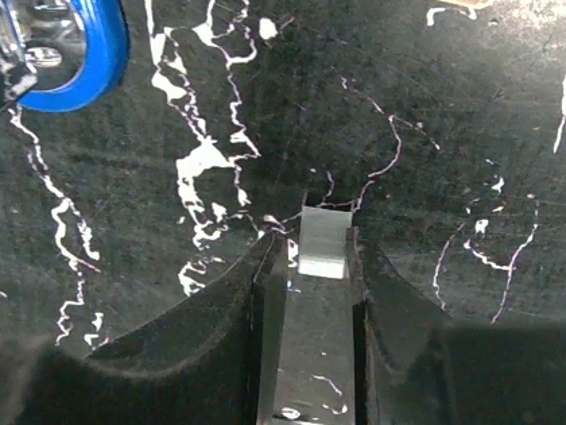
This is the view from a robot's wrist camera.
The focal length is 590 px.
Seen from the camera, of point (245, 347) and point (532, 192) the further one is point (532, 192).
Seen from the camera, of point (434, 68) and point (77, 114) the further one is point (77, 114).
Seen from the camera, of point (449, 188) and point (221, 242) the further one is point (221, 242).
